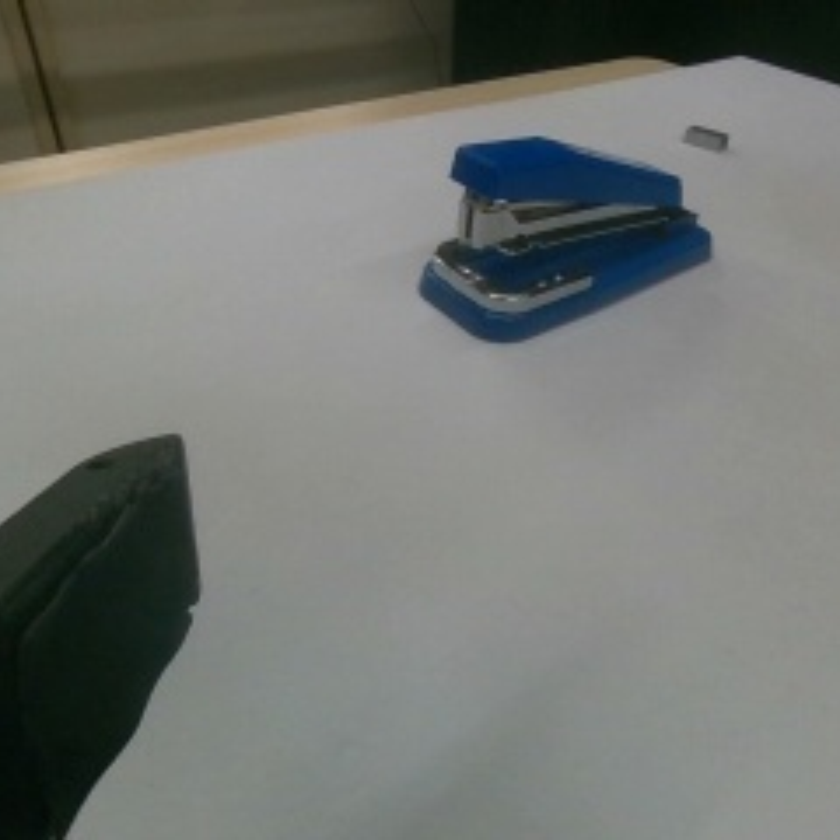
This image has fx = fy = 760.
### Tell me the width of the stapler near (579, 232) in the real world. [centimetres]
6.7 cm

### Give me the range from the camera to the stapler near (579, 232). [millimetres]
302 mm

